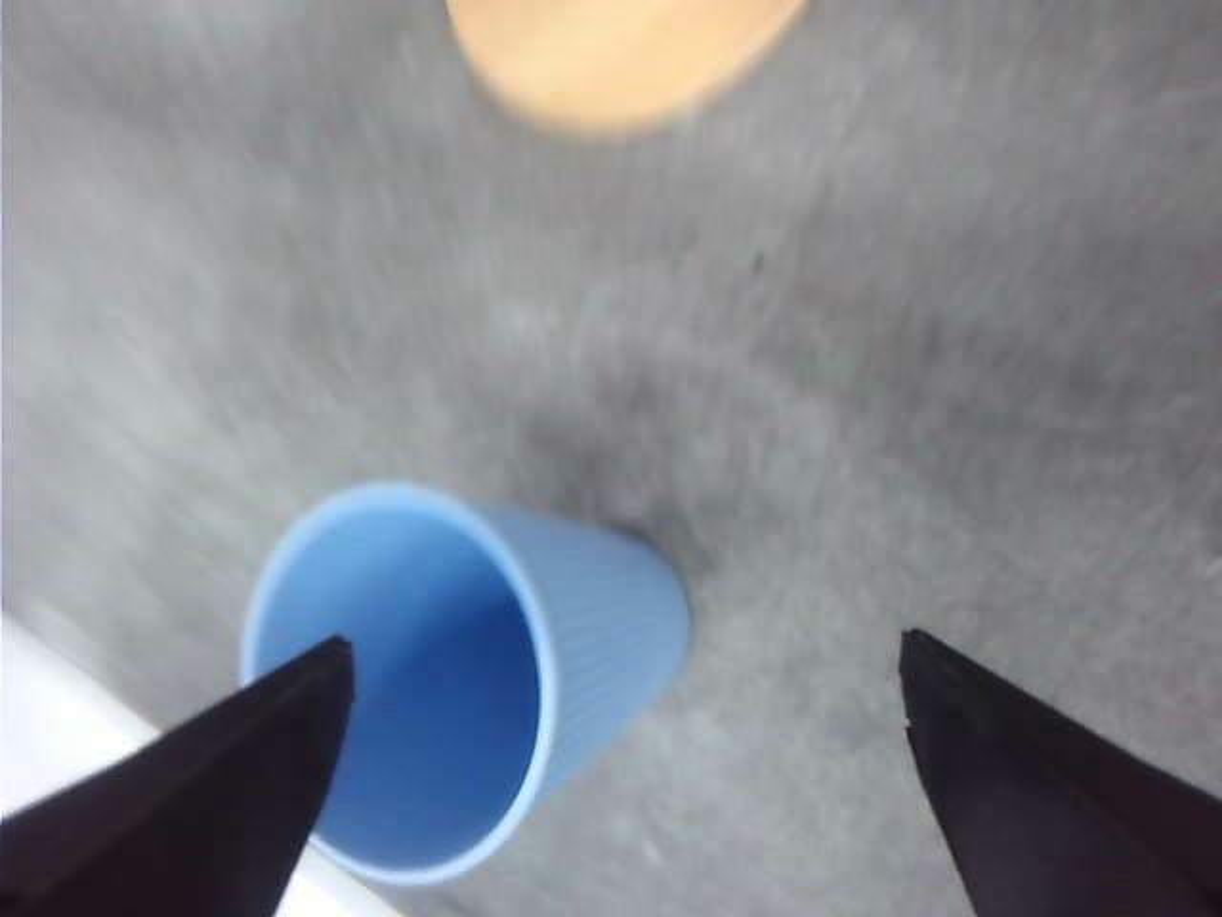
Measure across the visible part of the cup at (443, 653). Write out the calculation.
Real size ~ 8.2 cm
Opposite edges: (311, 511), (564, 782)
Size in pixels = sqrt((564 - 311)**2 + (782 - 511)**2) = 371 px
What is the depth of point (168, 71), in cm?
39.6
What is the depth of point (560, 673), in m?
0.171
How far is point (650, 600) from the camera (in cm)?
23.8
